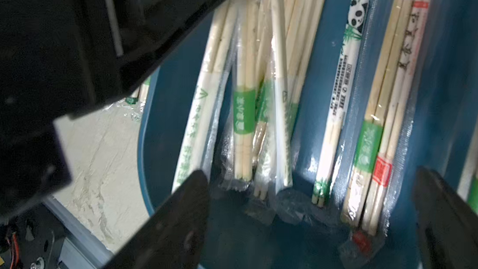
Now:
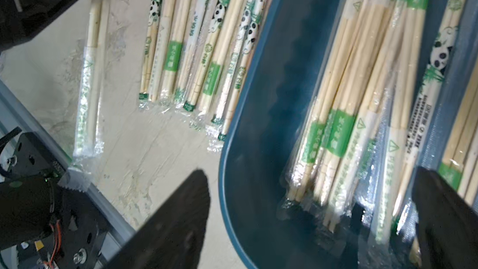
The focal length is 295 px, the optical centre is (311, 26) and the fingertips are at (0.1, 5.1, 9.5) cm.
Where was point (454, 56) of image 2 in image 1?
[369, 12]
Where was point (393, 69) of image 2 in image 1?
[309, 30]
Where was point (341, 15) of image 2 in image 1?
out of view
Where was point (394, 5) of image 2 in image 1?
out of view
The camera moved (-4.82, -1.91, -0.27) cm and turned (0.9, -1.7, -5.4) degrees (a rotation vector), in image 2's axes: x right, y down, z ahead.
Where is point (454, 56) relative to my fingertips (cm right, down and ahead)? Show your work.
Same point in image 1: (369, 12)
Lens distortion: small
Without the rotation = (369, 12) rotated by (-0.9, 1.7, 5.4) degrees = (379, 23)
Parallax in x = 379 - 454 = -75 px
Pixels from centre = 379 - 311 = 68 px
Depth = (focal length * move right - pixels from centre * move ahead) / parallax = (295 * (-4.82) - 68 * (-0.27)) / (-75) = (-1421.9 - (-18.36)) / (-75) = -1403.54 / (-75) = 18.7 cm
Right of the camera = (x - centre x) * depth / focal length = (454 - 311) * 18.7 / 295 = 9.1 cm
Down from the camera = (y - centre y) * depth / focal length = (56 - 26) * 18.7 / 295 = 1.9 cm
From the fingertips = (right, down, depth) - fingertips = (9.1, 1.9, 18.7) - (0.1, 5.1, 9.5) = (9.0, -3.2, 9.2) cm
If I closed now, would that point be between the fingertips? no
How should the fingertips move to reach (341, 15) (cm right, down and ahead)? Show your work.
Same point in image 1: out of view, so can't triangulate
Depth by eye ≈ 21.7 cm
Right of the camera = (x - centre x) * depth / focal length = (341 - 311) * 21.7 / 295 = 2.2 cm
Down from the camera = (y - centre y) * depth / focal length = (15 - 26) * 21.7 / 295 = -0.8 cm
From the fingertips = (right, down, depth) - fingertips = (2.2, -0.8, 21.7) - (0.1, 5.1, 9.5) = (2.1, -5.9, 12.2) cm
If I closed now, would that point be between the fingertips? no
